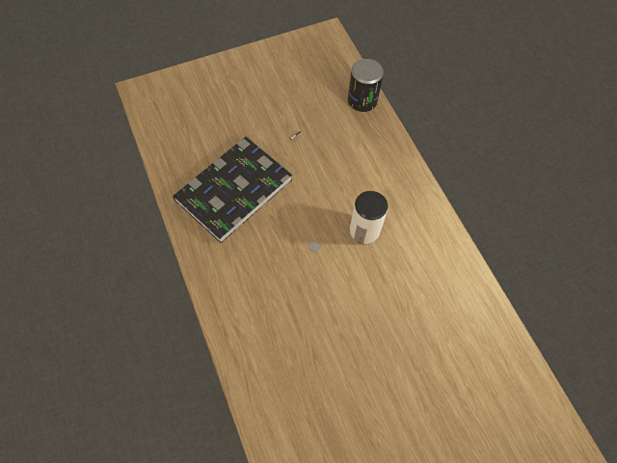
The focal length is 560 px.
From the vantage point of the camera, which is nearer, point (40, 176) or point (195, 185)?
point (195, 185)

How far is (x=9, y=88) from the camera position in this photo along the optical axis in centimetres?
249.7

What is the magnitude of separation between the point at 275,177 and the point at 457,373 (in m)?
0.56

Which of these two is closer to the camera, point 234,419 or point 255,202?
point 234,419

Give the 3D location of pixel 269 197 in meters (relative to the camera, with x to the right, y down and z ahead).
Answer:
(-0.086, -0.076, 1.236)

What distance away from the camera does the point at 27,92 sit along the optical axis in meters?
2.49

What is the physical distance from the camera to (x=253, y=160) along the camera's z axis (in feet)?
4.14

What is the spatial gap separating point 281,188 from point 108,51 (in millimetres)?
1771

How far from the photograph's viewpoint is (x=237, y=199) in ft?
3.99

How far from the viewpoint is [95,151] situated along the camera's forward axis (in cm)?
236.1

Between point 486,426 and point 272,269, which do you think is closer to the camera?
point 486,426

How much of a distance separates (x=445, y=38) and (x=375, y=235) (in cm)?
186.4

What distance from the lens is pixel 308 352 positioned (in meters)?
1.10

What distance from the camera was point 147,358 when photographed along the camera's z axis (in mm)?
1987

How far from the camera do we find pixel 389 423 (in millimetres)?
1041

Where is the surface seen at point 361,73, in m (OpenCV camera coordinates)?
(0.119, -0.358, 1.266)

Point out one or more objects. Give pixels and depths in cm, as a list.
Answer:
- can (368, 217): 109.3 cm
- book (232, 188): 122.9 cm

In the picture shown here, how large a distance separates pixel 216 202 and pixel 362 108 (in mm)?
421
